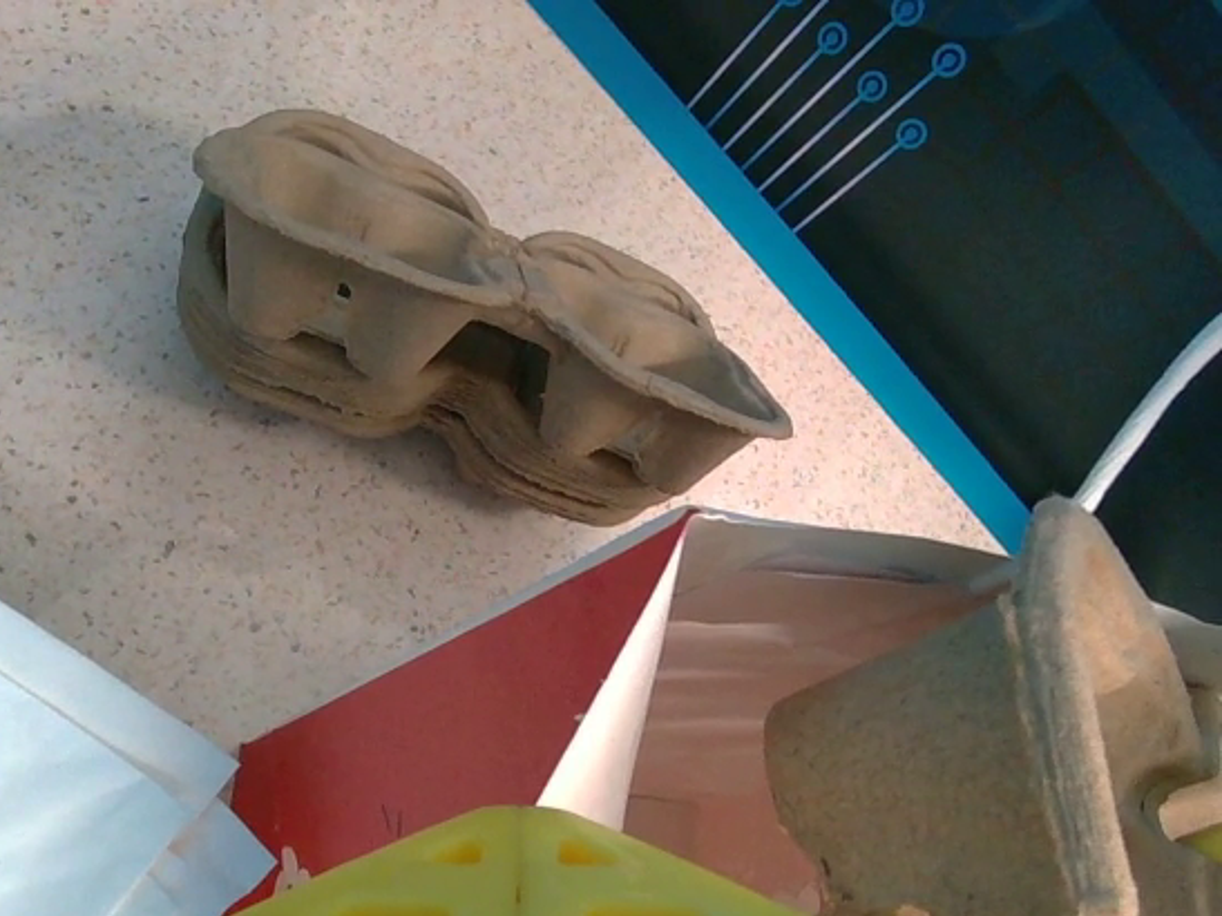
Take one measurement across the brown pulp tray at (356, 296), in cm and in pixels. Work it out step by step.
Real size: about 19.6 cm
Edges: (194, 207), (719, 462)
Size in pixels = sqrt((719 - 194)^2 + (462 - 207)^2) = 584 px
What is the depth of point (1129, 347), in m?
0.52
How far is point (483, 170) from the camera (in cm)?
47.0
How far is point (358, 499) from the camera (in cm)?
37.4
